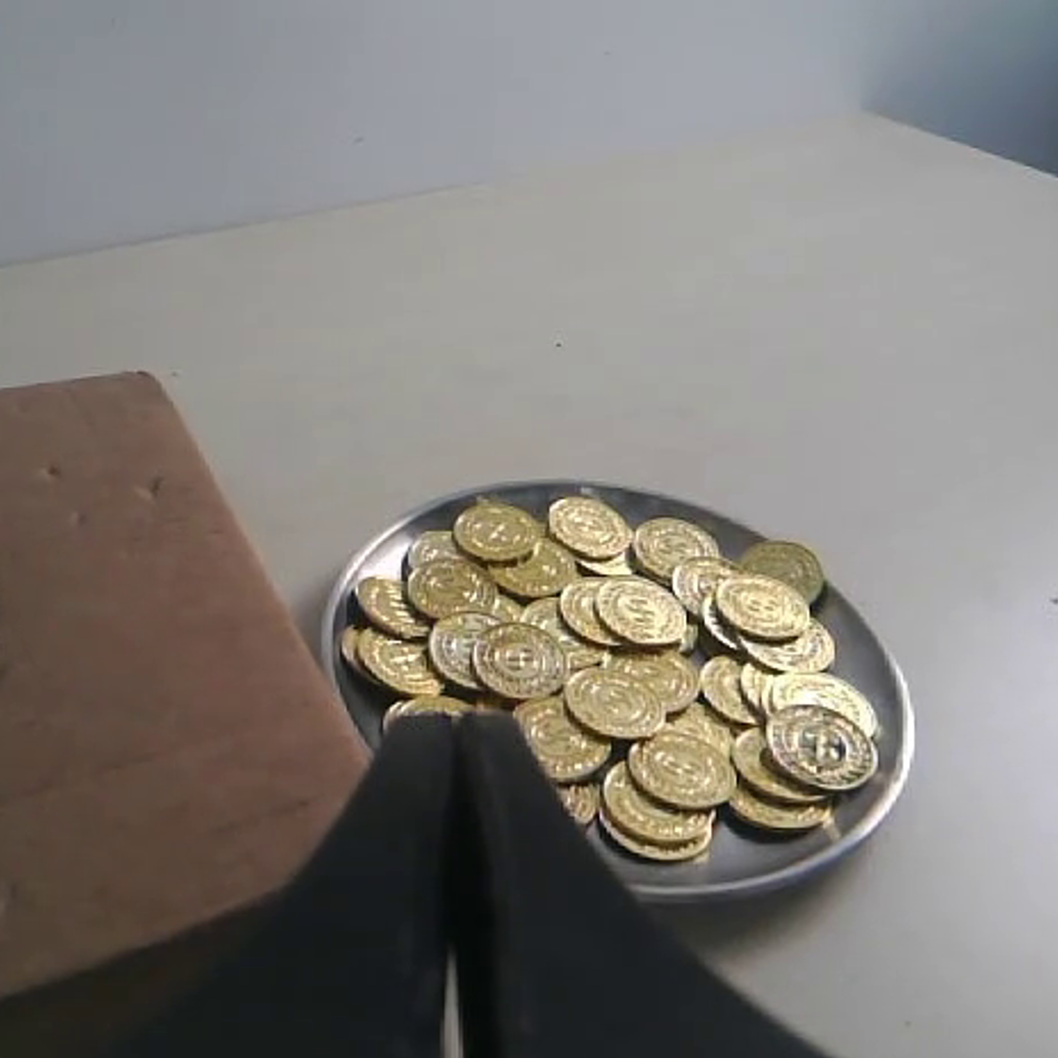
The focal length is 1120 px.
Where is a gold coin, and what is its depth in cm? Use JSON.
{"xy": [521, 662], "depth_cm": 39.0}
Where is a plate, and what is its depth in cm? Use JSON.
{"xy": [749, 860], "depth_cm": 33.8}
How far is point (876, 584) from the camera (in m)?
0.454
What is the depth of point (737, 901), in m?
0.329
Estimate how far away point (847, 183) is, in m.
0.857
